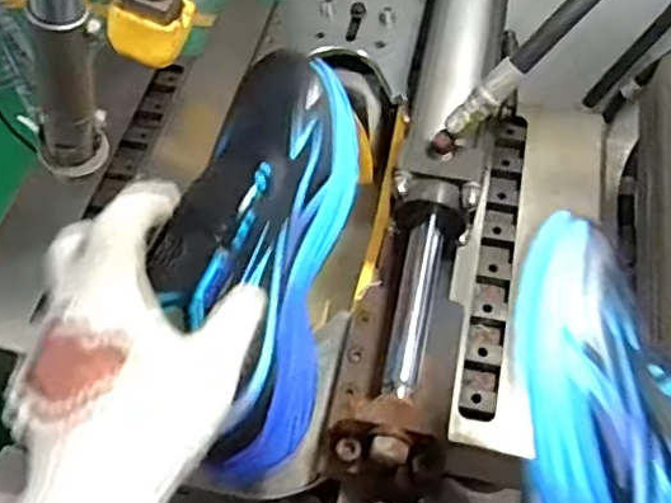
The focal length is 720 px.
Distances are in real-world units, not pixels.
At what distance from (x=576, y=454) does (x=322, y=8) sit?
23.24 inches

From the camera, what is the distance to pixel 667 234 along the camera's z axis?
1.754 feet

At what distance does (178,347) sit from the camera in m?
0.350

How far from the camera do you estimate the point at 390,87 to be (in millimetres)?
722

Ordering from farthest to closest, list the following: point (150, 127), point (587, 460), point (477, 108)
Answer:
point (150, 127) > point (477, 108) > point (587, 460)

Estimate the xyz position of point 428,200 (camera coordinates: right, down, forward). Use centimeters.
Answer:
(7.1, -3.9, 54.5)

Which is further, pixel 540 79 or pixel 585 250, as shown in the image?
pixel 540 79

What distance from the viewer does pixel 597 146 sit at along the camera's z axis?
2.252ft

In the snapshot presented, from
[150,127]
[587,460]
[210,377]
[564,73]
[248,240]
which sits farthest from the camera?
[564,73]

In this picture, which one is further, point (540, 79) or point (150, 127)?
point (540, 79)

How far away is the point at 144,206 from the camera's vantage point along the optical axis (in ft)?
1.175

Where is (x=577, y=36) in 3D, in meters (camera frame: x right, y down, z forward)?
(0.324, -0.288, 0.950)

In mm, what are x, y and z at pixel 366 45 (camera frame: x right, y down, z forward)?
(33, -216, 746)

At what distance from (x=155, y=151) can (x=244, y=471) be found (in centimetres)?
36.4

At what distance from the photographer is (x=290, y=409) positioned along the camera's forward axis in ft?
1.422

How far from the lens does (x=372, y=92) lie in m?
0.757

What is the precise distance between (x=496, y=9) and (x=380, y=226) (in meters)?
0.239

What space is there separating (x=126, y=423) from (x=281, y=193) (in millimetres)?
154

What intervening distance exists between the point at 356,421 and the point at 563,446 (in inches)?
6.93

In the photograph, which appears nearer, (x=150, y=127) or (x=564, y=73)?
(x=150, y=127)

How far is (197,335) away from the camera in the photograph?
362 millimetres

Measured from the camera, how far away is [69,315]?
328 mm

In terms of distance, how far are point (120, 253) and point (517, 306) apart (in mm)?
188
